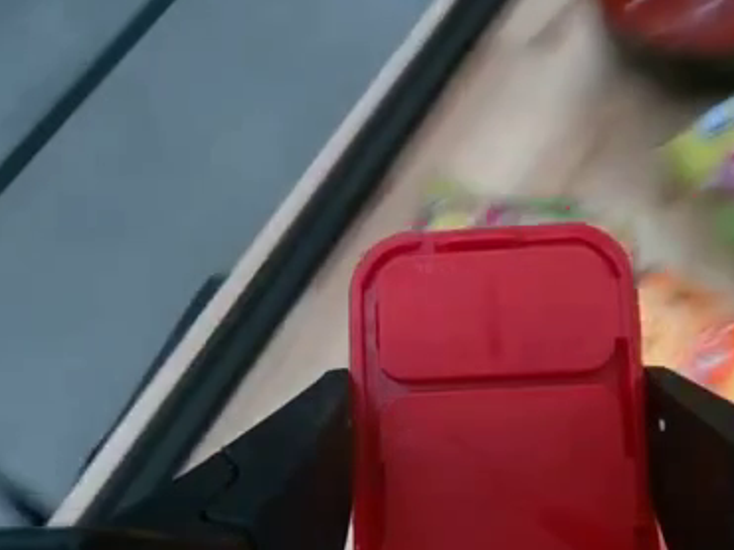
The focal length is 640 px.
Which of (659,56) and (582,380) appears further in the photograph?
(659,56)

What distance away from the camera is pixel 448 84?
0.38 metres

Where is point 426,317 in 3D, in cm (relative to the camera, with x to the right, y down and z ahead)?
(1.0, 0.7, 10.1)

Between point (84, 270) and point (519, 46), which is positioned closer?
point (519, 46)

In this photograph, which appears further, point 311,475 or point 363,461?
point 363,461

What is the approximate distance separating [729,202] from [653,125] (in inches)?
3.06

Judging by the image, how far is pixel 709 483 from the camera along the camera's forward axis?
0.07 metres

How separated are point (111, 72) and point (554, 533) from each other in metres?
1.99

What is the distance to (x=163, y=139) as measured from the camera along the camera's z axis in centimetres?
169.0

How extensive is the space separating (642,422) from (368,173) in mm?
285

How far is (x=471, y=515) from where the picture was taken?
0.310 ft

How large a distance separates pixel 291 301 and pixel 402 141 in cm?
11.3

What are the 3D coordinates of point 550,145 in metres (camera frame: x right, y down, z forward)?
(0.102, -0.072, 0.347)

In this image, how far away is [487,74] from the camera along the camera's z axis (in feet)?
1.25

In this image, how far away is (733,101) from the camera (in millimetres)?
284

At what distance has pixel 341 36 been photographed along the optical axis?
1681mm

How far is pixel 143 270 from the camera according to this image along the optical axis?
5.041 feet

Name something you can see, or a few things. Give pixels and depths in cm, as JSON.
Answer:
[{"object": "red plastic lid", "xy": [503, 430], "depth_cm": 9.6}]
